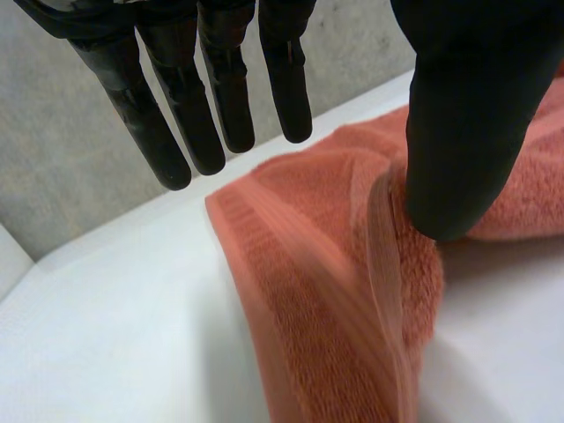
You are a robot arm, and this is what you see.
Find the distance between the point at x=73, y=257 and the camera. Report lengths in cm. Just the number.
54.0

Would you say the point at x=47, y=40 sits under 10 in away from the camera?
No

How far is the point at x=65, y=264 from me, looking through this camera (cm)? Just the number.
52.4

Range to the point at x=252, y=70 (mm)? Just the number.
639

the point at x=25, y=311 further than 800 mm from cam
No

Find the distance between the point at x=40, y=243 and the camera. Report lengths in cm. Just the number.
61.9

